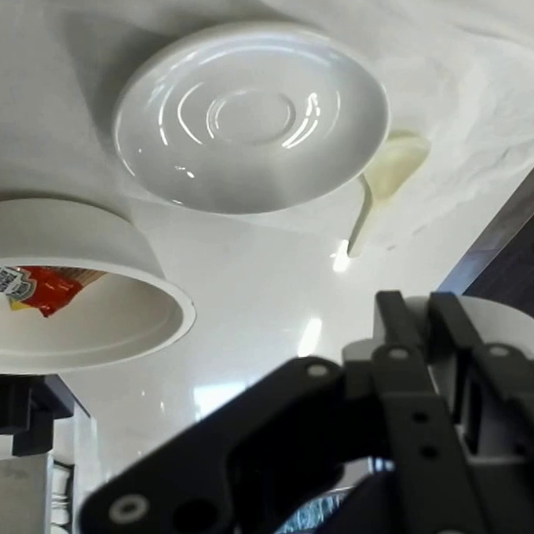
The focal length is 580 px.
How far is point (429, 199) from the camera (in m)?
0.350
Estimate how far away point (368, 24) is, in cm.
22.6
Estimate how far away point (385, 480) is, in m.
0.088
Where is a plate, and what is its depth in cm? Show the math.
Pixel: (250, 126)
Opposite edges: (115, 118), (389, 118)
Span in pixels = 389 - 115 = 274 px
True span ≈ 11.5 cm
Depth = focal length * true span / span in pixels = 580 * 11.5 / 274 = 24.3 cm
